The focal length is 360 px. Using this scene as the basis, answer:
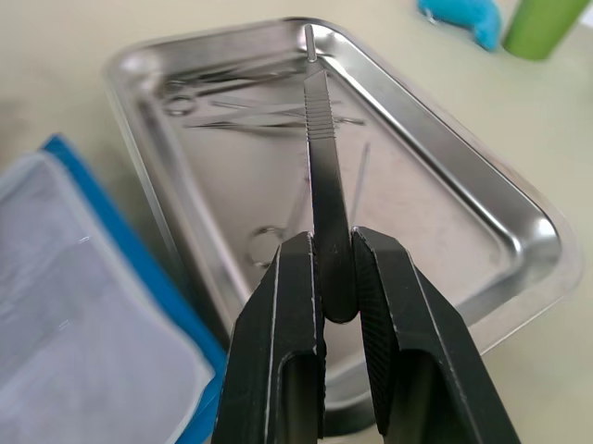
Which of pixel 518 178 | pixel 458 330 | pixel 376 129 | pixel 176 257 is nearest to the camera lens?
pixel 458 330

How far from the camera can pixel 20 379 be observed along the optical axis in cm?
14.8

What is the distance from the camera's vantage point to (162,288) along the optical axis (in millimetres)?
146

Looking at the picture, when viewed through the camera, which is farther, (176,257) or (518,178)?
(518,178)

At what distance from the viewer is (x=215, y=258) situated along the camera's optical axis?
0.621 feet

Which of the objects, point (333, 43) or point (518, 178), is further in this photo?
point (333, 43)

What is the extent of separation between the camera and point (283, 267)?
0.076 meters

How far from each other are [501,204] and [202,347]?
204 millimetres

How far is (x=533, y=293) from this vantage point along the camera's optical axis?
17.9 centimetres

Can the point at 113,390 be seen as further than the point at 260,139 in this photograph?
No

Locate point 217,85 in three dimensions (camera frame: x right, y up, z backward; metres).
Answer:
(-0.064, 0.107, -0.292)

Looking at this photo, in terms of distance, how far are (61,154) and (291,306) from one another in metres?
0.177

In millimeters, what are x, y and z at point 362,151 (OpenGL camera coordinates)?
(50, 50, -272)

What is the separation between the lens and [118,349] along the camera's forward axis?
0.155 meters

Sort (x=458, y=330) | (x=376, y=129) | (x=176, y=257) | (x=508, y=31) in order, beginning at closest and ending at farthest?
(x=458, y=330), (x=176, y=257), (x=376, y=129), (x=508, y=31)

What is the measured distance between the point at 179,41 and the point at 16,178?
165 millimetres

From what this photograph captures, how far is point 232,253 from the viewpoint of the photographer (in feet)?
0.636

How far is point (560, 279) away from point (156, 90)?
11.28 inches

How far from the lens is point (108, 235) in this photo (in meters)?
0.162

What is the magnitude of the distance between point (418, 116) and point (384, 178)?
0.069 metres

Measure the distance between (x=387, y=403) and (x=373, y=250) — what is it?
30 millimetres

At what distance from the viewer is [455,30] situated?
44.6 cm

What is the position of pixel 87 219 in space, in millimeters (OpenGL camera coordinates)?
(-100, -1, -173)
